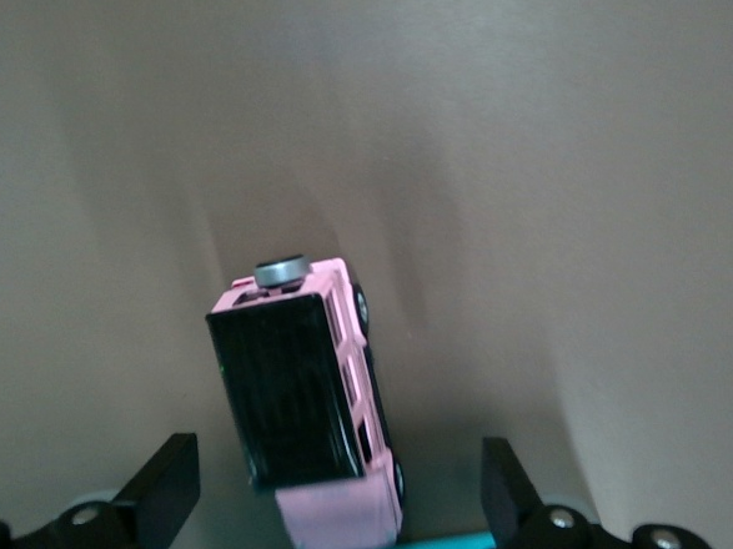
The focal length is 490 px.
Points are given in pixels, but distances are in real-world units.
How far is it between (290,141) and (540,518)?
156mm

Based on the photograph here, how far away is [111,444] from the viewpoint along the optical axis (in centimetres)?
22.5

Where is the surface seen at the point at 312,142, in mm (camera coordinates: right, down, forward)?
(-21, -53, 194)

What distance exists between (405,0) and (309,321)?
0.418ft

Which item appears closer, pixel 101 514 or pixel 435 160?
pixel 101 514

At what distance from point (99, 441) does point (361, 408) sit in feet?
0.46

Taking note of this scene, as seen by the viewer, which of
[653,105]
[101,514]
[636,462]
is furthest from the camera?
[636,462]

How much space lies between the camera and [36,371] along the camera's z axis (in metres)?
0.22

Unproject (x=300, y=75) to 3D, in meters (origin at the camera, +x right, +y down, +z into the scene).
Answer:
(-0.026, -0.079, 0.190)

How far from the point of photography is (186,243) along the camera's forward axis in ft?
0.68

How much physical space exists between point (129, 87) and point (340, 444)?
0.16m

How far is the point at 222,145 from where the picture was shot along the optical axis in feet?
0.65

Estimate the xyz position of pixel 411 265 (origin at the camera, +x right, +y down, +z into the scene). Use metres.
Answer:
(0.018, -0.004, 0.198)

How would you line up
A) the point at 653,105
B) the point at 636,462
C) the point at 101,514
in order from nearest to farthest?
the point at 101,514, the point at 653,105, the point at 636,462

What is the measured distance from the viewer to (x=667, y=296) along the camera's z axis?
190 millimetres

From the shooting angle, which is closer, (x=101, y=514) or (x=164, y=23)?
(x=101, y=514)

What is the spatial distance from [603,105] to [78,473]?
281mm

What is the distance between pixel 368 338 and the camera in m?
0.20

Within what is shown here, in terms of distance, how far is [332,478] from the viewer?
159 millimetres

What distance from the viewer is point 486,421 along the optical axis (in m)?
0.21

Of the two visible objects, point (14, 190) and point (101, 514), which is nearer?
point (101, 514)

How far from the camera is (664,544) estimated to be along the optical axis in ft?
0.30

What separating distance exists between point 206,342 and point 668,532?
177 millimetres
